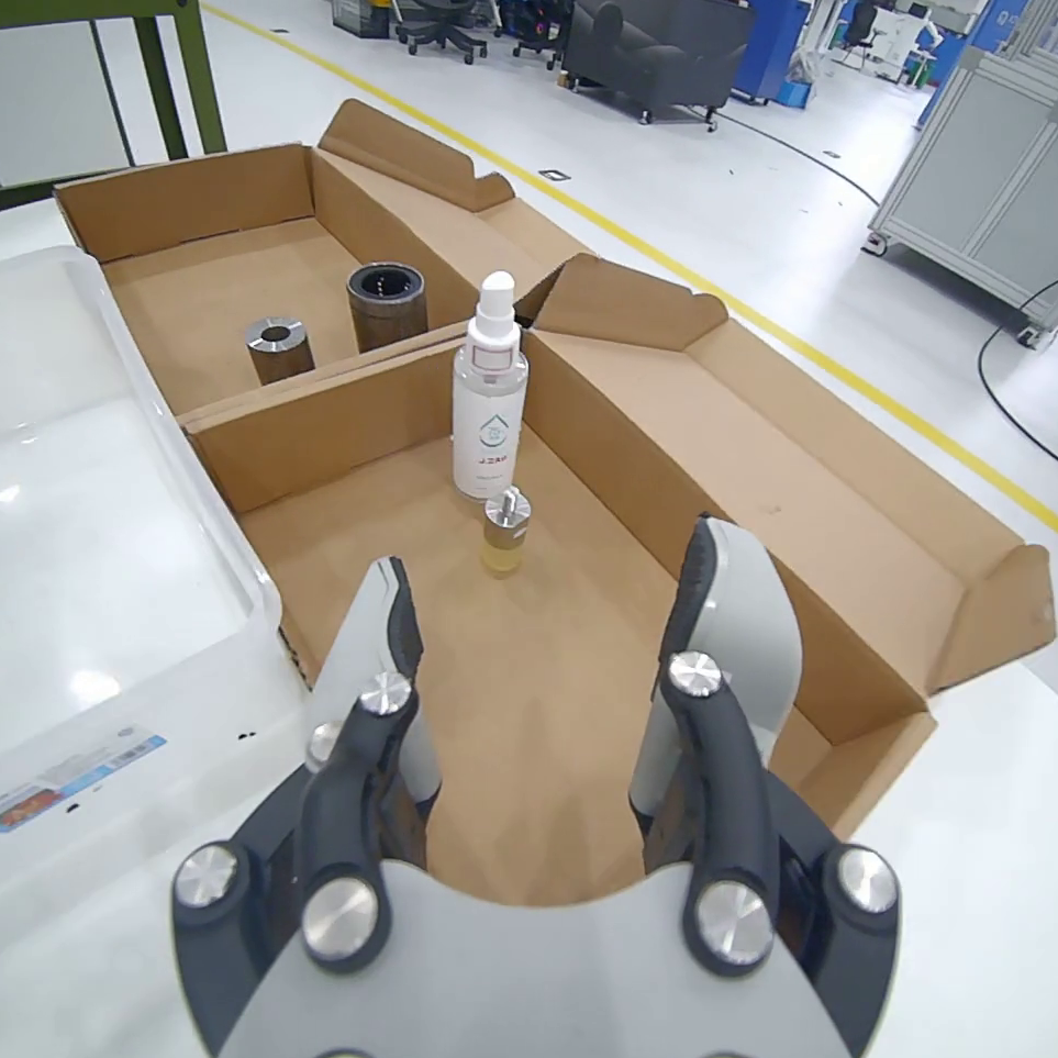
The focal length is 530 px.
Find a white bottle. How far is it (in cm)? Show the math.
Location: (488, 368)
Opposite edges: (453, 386), (525, 386)
Size in the image = 525 − 453 = 72 px
Physical size ≈ 3.9 cm
Distance from the camera = focal length × physical size ÷ size in the image = 530 × 3.9 ÷ 72 = 28.7 cm
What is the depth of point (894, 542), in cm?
38.5
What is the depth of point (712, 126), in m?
3.46
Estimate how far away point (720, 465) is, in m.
0.33
